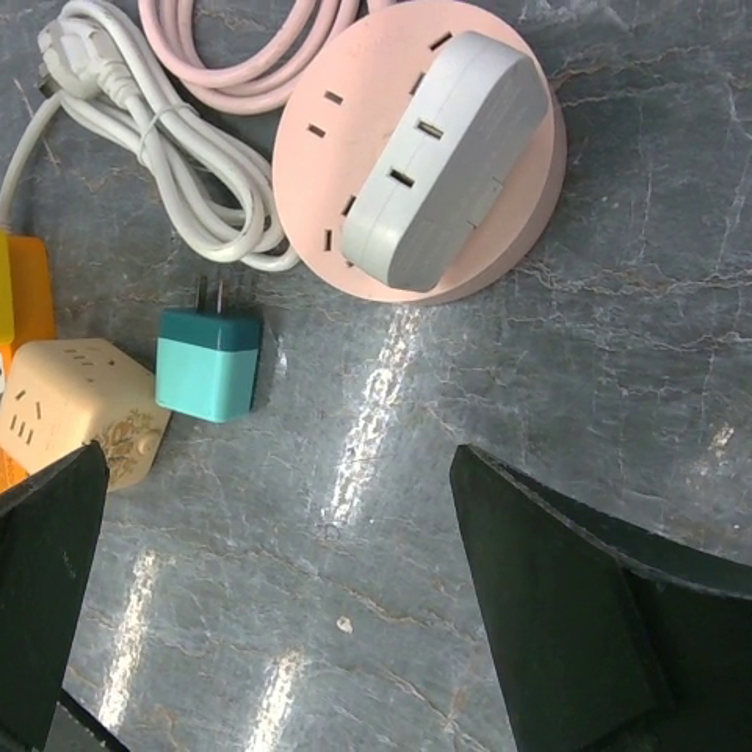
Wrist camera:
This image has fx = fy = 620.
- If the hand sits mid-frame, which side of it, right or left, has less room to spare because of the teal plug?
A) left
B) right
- A)
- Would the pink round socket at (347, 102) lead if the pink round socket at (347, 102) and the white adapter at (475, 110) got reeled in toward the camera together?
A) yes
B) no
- B)
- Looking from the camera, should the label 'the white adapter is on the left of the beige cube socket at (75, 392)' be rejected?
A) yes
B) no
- A)
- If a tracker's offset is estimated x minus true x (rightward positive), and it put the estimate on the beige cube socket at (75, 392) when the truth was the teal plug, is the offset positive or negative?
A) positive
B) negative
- B)
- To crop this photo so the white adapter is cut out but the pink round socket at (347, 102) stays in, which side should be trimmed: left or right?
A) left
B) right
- B)
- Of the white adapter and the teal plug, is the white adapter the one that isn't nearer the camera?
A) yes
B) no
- B)
